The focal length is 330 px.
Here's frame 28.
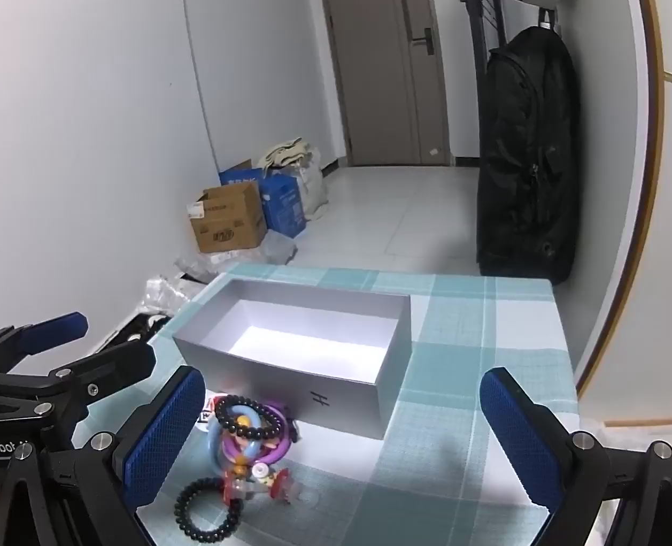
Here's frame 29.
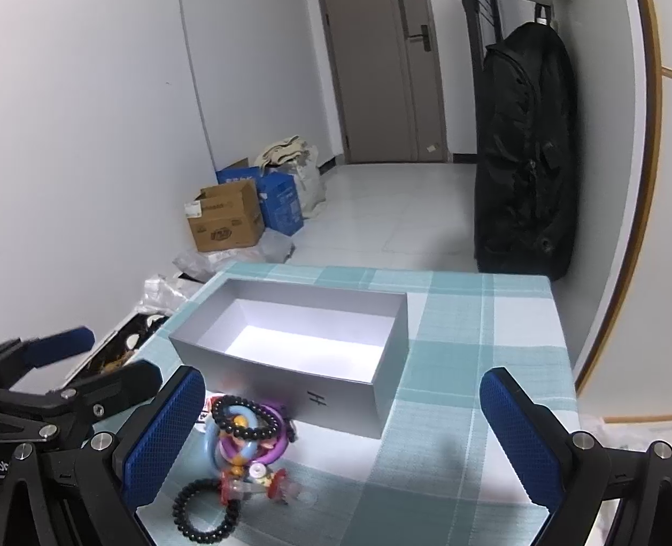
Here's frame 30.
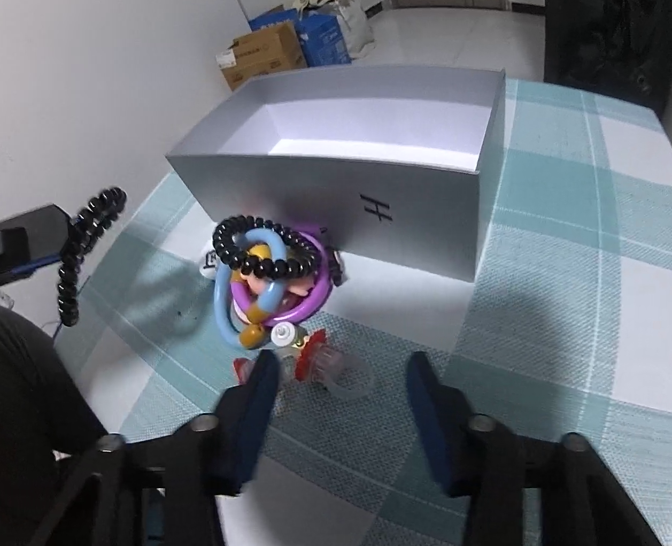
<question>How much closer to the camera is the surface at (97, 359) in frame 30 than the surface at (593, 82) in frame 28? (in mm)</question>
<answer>91mm.</answer>
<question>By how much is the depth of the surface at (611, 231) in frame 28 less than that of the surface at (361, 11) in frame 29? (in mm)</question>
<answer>1592mm.</answer>
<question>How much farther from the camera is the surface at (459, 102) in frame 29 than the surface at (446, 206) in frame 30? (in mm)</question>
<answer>1920mm.</answer>
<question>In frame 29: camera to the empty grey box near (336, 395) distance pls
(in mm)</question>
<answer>Roughly 199mm.</answer>
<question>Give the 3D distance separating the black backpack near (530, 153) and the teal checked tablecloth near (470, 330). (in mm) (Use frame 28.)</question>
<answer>Roughly 266mm.</answer>
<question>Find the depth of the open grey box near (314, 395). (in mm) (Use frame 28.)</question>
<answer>Roughly 209mm.</answer>
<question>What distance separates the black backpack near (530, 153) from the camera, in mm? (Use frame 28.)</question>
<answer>Roughly 370mm.</answer>
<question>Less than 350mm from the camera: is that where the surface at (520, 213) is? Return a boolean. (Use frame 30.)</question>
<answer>True</answer>
